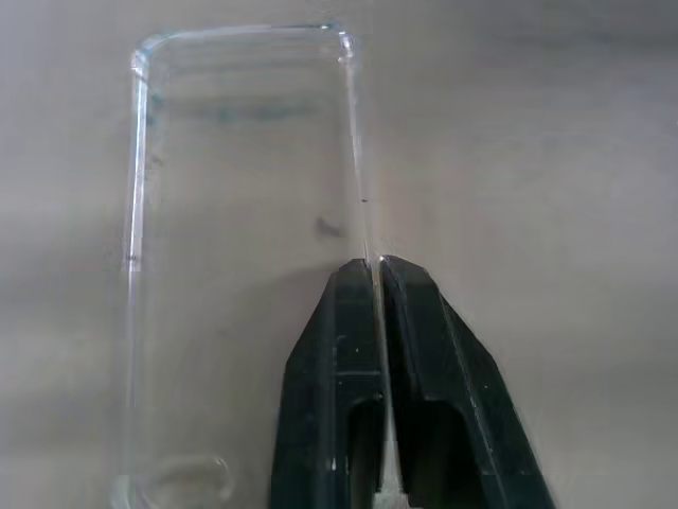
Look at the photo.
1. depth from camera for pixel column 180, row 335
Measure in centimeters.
Approx. 10.6 centimeters.
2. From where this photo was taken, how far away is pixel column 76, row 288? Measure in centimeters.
Approx. 11.0 centimeters.
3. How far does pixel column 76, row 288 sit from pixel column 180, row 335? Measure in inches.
Approx. 1.2 inches.
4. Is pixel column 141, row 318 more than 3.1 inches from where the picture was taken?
Yes.
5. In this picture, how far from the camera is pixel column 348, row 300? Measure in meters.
Approx. 0.075 meters.
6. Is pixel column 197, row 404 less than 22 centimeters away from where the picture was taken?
Yes.
